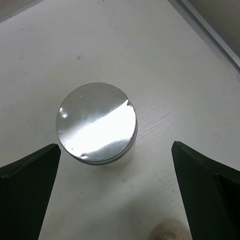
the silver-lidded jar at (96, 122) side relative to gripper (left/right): Left
